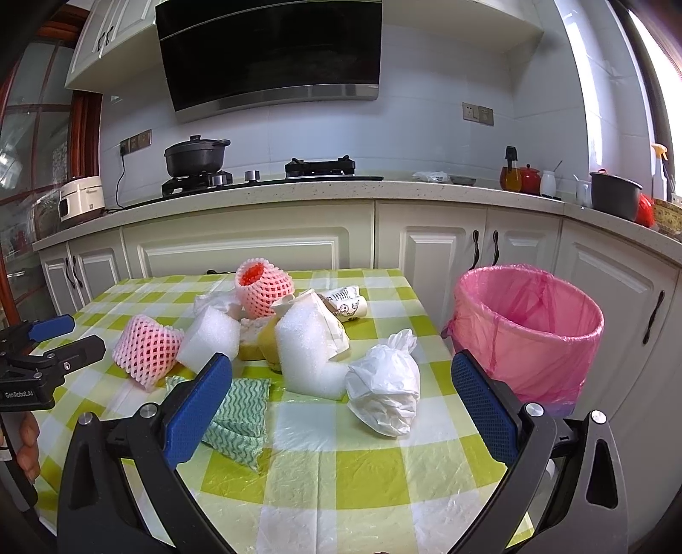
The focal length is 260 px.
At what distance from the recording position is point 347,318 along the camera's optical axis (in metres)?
0.38

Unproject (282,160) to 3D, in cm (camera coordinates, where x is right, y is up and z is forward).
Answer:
(-26.3, 53.6, 105.1)

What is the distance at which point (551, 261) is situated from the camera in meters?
0.64

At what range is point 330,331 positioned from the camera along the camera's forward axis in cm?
29.9

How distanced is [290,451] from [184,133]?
53.95 inches

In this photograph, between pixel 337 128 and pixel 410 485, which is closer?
pixel 410 485

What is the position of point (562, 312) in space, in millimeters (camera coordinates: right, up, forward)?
(376, -52, 331)

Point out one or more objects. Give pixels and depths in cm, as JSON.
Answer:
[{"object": "crumpled white bag", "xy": [386, 396], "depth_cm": 19.0}, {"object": "pink-lined bin", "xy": [529, 333], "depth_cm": 22.0}, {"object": "table", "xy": [384, 469], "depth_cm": 17.4}]

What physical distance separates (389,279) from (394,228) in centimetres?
13.5

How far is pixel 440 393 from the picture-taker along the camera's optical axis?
0.824ft

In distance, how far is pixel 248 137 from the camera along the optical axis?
39.41 inches

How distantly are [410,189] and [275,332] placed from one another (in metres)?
0.45

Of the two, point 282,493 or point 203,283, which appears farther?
point 203,283

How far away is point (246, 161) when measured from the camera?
1047 millimetres

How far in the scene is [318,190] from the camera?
539mm

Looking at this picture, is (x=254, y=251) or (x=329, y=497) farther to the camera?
(x=254, y=251)

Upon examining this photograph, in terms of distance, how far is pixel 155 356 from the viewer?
250 millimetres

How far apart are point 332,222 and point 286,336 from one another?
0.41 metres
